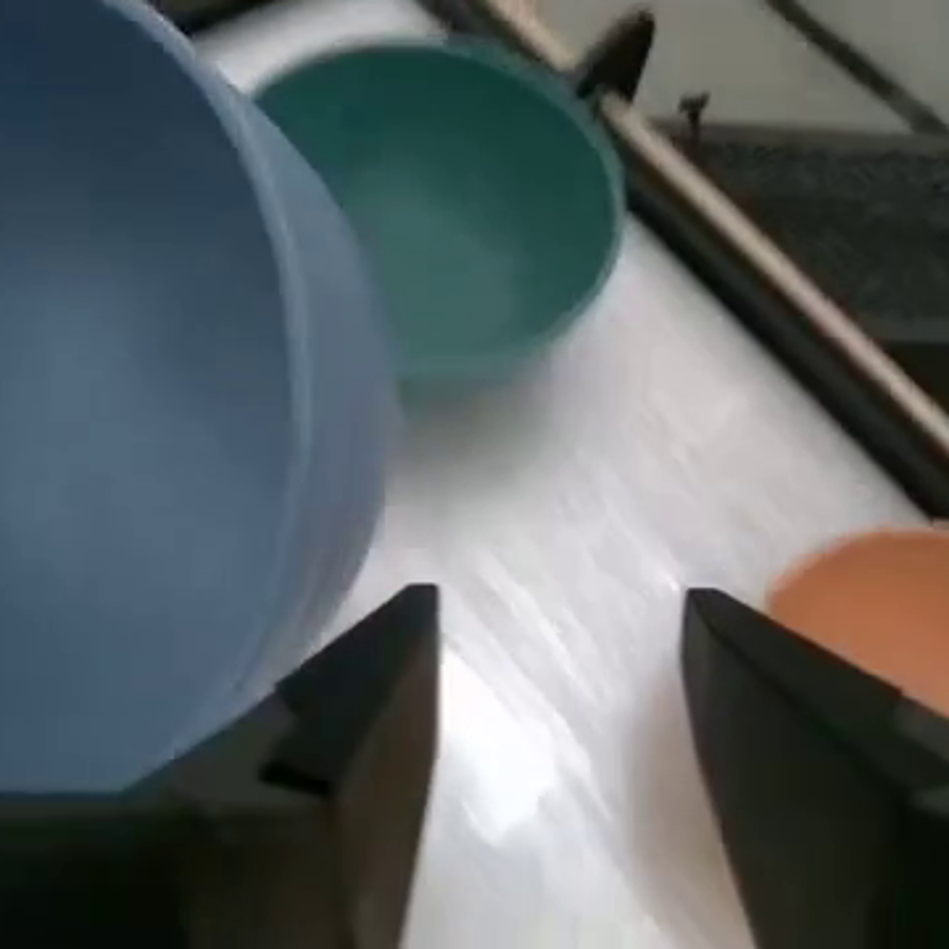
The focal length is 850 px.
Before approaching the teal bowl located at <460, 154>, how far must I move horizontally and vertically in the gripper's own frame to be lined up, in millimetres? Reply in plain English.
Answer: The alignment correction needed for the teal bowl located at <460, 154> in the gripper's frame is 15 mm to the left and 58 mm up.
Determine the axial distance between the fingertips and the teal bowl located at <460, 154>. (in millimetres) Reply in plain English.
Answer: The teal bowl located at <460, 154> lies ahead of the gripper tips, along the gripper axis, by 322 mm.
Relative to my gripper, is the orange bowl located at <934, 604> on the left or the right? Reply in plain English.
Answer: Measured against the claw, the orange bowl located at <934, 604> lies right.
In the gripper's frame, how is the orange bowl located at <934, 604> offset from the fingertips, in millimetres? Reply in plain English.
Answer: The hand-frame displacement from the fingertips to the orange bowl located at <934, 604> is 166 mm to the right, 102 mm down and 189 mm forward.
